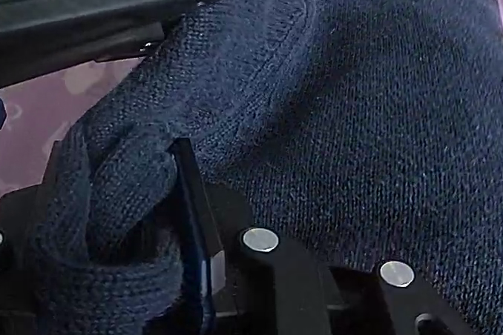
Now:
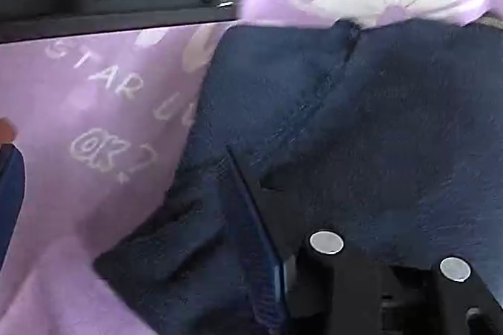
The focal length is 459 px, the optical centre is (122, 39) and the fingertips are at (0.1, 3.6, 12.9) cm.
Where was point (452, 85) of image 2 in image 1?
[421, 28]
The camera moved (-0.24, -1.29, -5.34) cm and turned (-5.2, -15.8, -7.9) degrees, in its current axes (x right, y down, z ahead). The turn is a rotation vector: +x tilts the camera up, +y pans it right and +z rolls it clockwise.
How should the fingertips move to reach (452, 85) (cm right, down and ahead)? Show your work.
In image 1: (421, 28)
Lens distortion: too large to triangulate
Depth by eye ≈ 17.2 cm
Right of the camera ≈ 15.3 cm
Down from the camera ≈ 2.1 cm
Offset = (right, down, depth) - fingertips = (15.3, 2.1, 17.2) - (0.1, 3.6, 12.9) = (15.2, -1.5, 4.3) cm
If I closed now, would that point be between the fingertips? no
